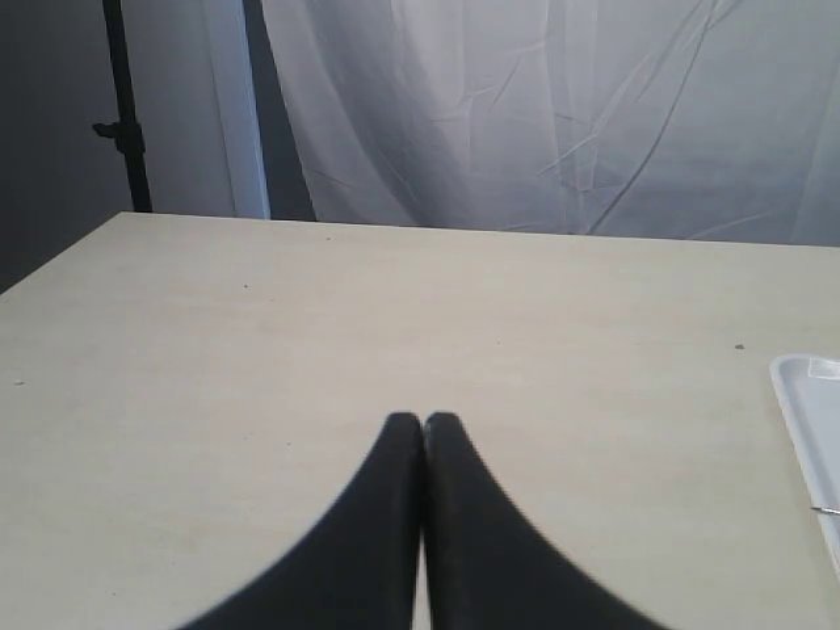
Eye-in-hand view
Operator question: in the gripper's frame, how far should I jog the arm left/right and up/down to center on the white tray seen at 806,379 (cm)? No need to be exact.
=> right 27 cm; down 15 cm
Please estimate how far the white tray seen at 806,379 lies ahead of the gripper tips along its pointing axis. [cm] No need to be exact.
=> approx. 31 cm
